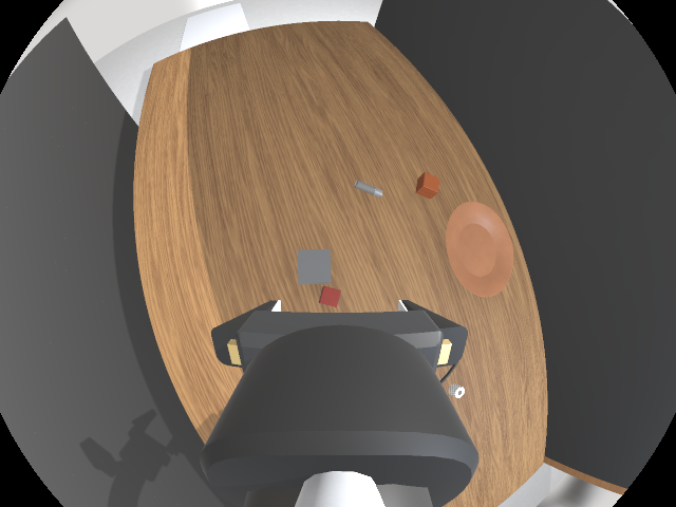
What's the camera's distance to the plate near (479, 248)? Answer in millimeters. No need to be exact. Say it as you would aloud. Four hundred fifteen millimetres.
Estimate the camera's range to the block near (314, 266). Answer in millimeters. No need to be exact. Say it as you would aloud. Three hundred eighteen millimetres.
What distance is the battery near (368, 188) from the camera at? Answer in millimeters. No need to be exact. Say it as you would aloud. Three hundred ninety millimetres.
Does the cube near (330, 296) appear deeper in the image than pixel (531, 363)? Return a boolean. False
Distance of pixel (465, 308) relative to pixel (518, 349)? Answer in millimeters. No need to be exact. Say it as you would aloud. Two hundred ten millimetres.
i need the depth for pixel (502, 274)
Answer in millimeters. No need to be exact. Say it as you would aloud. Four hundred three millimetres.
